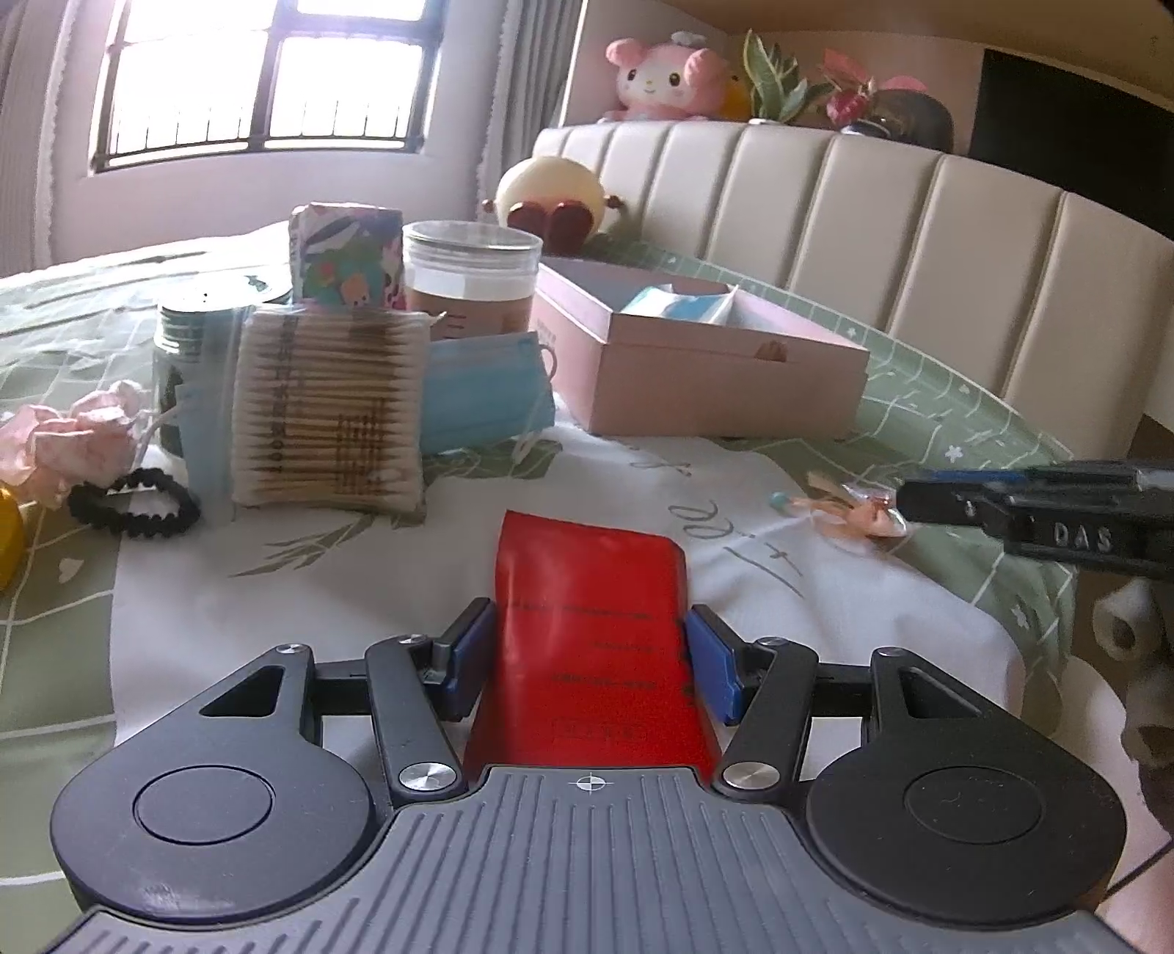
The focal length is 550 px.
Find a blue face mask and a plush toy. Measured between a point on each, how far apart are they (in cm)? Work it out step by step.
Blue face mask: at (486, 389), depth ≈ 24.0 cm
Plush toy: at (670, 81), depth ≈ 117.7 cm
Gap in the image plane ≈ 106.9 cm
Depth gap = 117.7 - 24.0 = 93.7 cm
Straight-line distance = sqrt(gap in the image plane^2 + depth gap^2) = sqrt(106.9^2 + 93.7^2) = 142.2 cm
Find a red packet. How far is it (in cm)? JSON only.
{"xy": [593, 677], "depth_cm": 12.6}
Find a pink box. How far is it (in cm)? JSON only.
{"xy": [768, 372], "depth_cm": 30.6}
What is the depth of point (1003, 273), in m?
0.503
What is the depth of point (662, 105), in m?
1.229
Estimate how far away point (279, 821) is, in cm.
4.7
